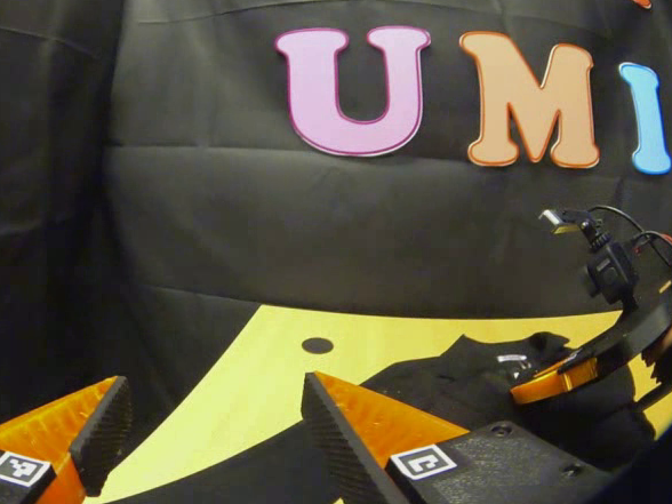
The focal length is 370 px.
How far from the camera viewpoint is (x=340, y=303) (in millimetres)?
754

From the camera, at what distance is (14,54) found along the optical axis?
31.1 cm

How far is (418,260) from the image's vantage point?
27.84 inches

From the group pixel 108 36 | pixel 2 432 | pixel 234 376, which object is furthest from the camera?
pixel 108 36

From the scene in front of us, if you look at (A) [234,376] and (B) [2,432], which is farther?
(A) [234,376]

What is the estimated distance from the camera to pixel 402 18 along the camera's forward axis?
0.58 meters

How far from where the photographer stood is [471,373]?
1.503 ft

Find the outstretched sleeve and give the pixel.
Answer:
(212, 500)

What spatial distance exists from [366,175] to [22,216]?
2.040 ft

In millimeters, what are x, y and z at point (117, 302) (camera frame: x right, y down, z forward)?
(-516, 155, 755)

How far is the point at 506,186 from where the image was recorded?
646 millimetres

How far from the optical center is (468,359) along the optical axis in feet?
1.59

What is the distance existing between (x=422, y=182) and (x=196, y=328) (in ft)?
2.01

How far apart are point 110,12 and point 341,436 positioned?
0.96 meters

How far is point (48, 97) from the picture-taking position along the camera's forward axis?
1.397 ft

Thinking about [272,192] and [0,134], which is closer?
[0,134]

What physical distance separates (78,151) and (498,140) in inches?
33.20

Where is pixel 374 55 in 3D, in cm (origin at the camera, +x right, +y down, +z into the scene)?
(10.5, -42.0, 61.4)
